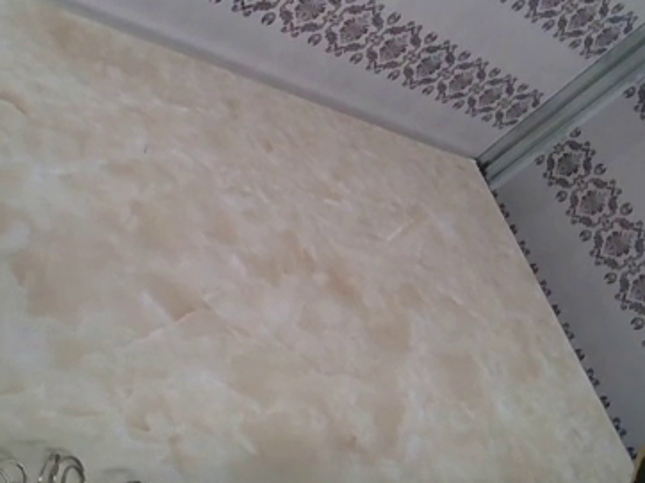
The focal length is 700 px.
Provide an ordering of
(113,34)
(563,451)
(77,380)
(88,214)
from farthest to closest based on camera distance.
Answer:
(563,451) → (113,34) → (88,214) → (77,380)

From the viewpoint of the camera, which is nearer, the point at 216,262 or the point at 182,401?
the point at 182,401

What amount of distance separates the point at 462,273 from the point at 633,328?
252 mm

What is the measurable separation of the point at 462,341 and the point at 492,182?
0.386 metres

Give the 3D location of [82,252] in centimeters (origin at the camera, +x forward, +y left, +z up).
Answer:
(40.1, 14.0, -0.6)

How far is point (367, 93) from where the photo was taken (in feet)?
2.539

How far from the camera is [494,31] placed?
29.72 inches

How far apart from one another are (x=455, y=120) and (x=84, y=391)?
24.81 inches

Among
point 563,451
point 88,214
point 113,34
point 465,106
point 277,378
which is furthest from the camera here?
point 465,106

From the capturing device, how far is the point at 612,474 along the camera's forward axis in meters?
0.665

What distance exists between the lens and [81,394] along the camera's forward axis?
35.1 centimetres

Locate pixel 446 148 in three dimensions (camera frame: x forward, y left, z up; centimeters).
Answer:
(90.5, -15.7, 11.9)

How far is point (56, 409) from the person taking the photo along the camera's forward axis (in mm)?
337

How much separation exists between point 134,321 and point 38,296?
0.057 metres

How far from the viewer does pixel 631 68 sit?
840 mm

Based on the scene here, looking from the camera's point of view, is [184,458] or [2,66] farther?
[2,66]

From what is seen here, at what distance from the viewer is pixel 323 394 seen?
1.546 ft

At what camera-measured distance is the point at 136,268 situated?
42.3 centimetres

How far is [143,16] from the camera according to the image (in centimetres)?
59.3

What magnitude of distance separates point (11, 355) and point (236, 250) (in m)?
0.188

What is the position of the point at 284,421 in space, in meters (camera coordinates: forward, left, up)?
(0.434, 0.024, -0.110)

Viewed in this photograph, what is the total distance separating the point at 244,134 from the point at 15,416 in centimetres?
32.2

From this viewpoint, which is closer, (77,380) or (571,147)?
(77,380)
